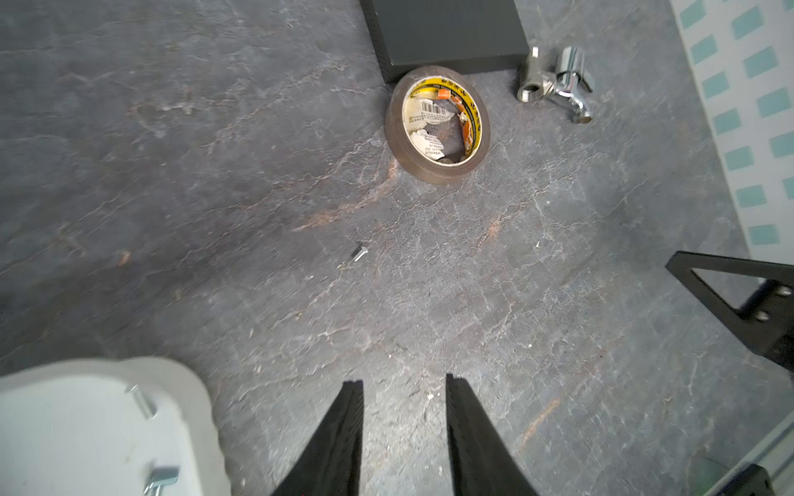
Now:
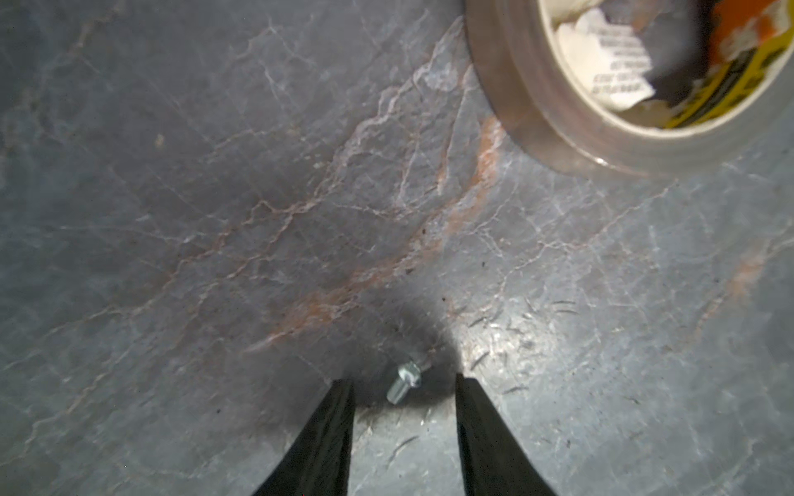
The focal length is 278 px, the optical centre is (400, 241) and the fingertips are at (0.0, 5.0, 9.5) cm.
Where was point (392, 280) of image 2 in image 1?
[355, 209]
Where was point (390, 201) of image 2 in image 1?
[356, 180]
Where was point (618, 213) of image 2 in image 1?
[441, 197]
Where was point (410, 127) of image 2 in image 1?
[365, 156]
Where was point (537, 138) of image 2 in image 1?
[409, 166]
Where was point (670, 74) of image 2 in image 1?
[453, 153]
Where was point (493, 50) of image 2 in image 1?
[392, 136]
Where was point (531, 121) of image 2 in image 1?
[406, 160]
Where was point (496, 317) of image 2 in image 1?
[396, 231]
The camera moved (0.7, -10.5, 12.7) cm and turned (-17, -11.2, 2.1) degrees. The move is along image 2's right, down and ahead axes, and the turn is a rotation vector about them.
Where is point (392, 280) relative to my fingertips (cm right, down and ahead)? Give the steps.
Match in image 1: (355, 209)
Lens distortion: small
Without the rotation = (355, 209) rotated by (17, 11.2, -2.1) degrees = (406, 121)
Parallax in y = 121 − 280 = -159 px
Pixels from centre = 121 − 241 = -120 px
Depth = (focal length × move down − pixels from centre × move ahead) ÷ parallax = (278 × (-10.5) − (-120) × 12.7) ÷ (-159) = (-2919 − (-1524)) ÷ (-159) = -1395 ÷ (-159) = 8.8 cm
Right of the camera = (x − centre x) × depth ÷ focal length = (392 − 400) × 8.8 ÷ 278 = -0.3 cm
Down from the camera = (y − centre y) × depth ÷ focal length = (280 − 241) × 8.8 ÷ 278 = 1.2 cm
Offset = (right, down, depth) − fingertips = (-0.3, 1.2, 8.8) − (0.0, 5.0, 9.5) = (-0.3, -3.8, -0.7) cm
If I closed now, would that point be between the fingertips? no
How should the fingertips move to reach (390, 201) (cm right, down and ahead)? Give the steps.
Match in image 1: (356, 180)
Lens distortion: small
Without the rotation = (356, 180) rotated by (17, 11.2, -2.1) degrees = (405, 87)
Parallax in y = 87 − 201 = -114 px
Pixels from centre = 87 − 241 = -154 px
Depth = (focal length × move down − pixels from centre × move ahead) ÷ parallax = (278 × (-10.5) − (-154) × 12.7) ÷ (-114) = (-2919 − (-1955.8)) ÷ (-114) = -963.2 ÷ (-114) = 8.4 cm
Right of the camera = (x − centre x) × depth ÷ focal length = (390 − 400) × 8.4 ÷ 278 = -0.3 cm
Down from the camera = (y − centre y) × depth ÷ focal length = (201 − 241) × 8.4 ÷ 278 = -1.2 cm
Offset = (right, down, depth) − fingertips = (-0.3, -1.2, 8.4) − (0.0, 5.0, 9.5) = (-0.3, -6.2, -1.1) cm
If I closed now, would that point be between the fingertips? no
